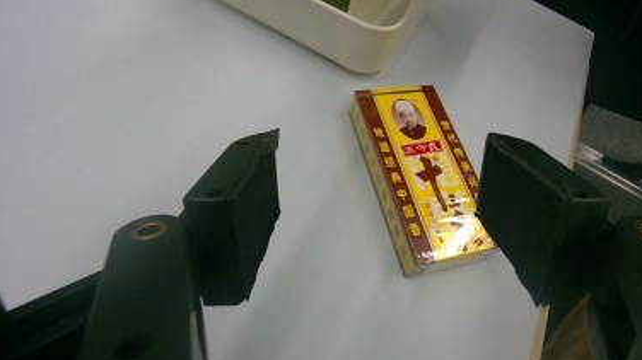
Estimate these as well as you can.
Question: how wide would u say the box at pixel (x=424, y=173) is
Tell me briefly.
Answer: 62 millimeters

